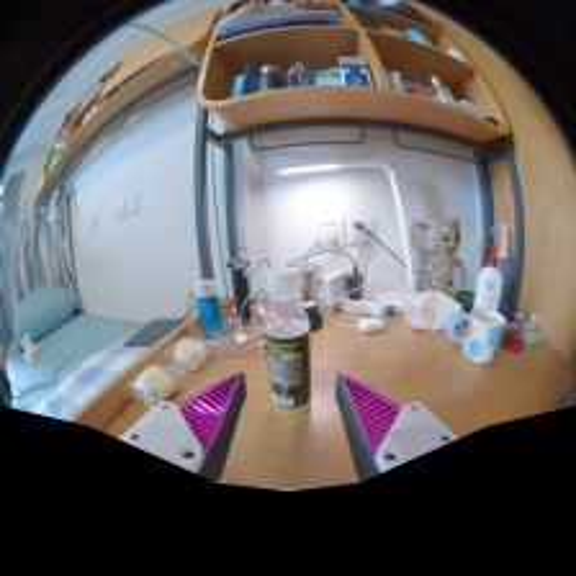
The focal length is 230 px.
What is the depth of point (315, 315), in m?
0.527
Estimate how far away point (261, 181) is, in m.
0.649
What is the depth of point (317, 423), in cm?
26.9
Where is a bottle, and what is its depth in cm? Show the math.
Pixel: (284, 322)
Edge pixels: (266, 340), (307, 340)
Size in pixels = 307 − 266 = 41 px
Physical size ≈ 4.7 cm
Distance from the camera = focal length × physical size ÷ size in pixels = 230 × 4.7 ÷ 41 = 26.4 cm
